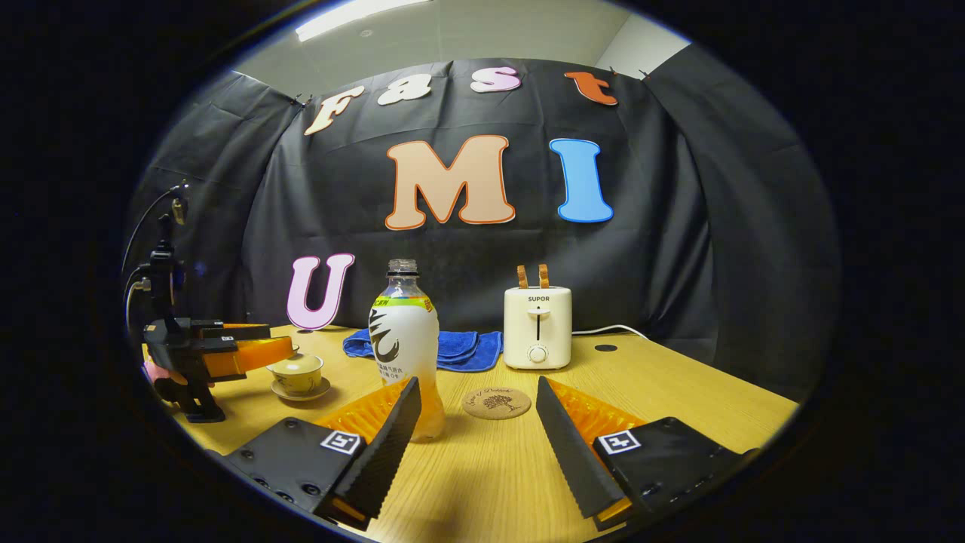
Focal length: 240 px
To keep the teacup located at (296, 372) in view, which half of the photo should you cover, the left or right?
right
Pulled directly away from the camera, would the teacup located at (296, 372) lead the way ahead of the white toaster located at (537, 308)?
no
